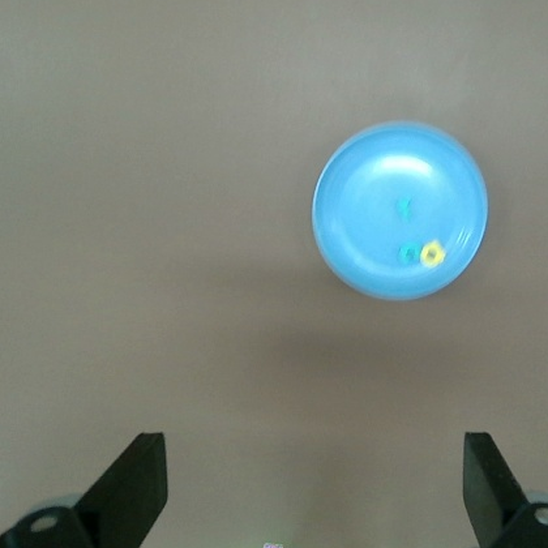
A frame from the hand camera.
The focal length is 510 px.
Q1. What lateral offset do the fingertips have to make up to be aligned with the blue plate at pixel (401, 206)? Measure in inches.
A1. 2.8 in to the right

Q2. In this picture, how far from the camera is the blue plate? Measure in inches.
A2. 23.3 in

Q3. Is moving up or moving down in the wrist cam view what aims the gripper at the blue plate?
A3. up

